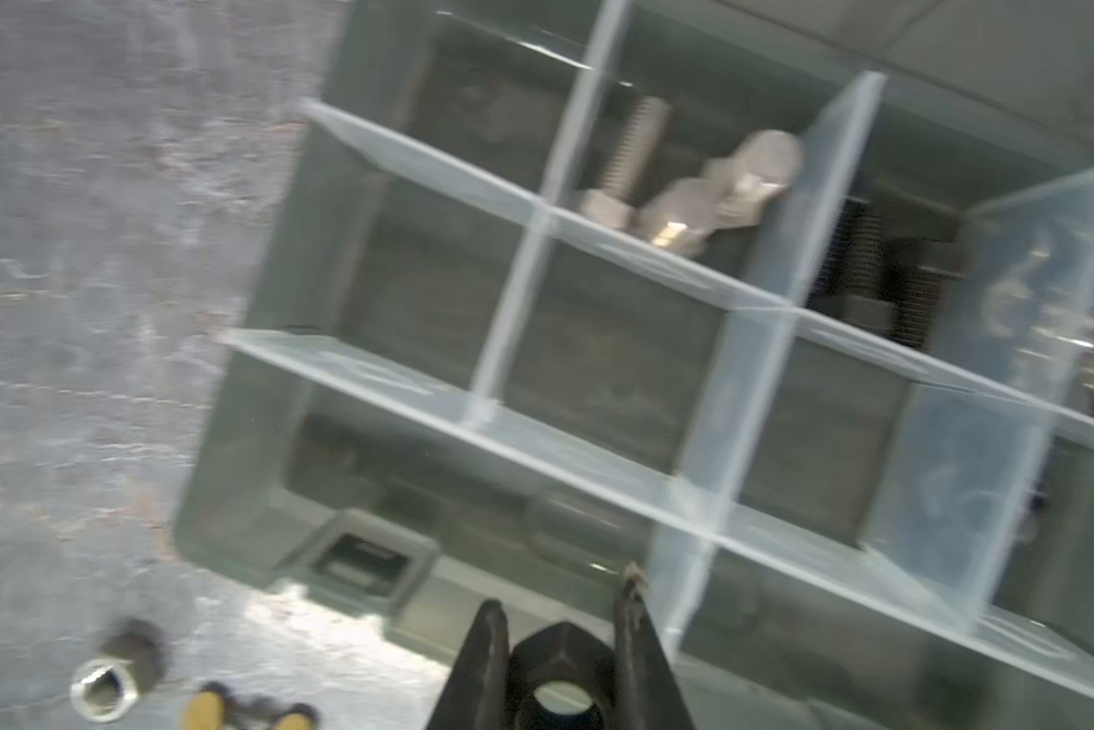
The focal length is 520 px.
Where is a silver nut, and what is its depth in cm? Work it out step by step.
Position in the image: (115, 679)
Edge pixels: (94, 657), (137, 701)
Span in the image = √((137 - 94)² + (701 - 657)²) = 62 px
Actual span ≈ 2.2 cm
Depth = focal length × actual span / span in the image = 520 × 2.2 / 62 = 18.5 cm
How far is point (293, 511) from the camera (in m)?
0.196
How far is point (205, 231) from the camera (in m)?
0.203
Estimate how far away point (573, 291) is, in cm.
19.4
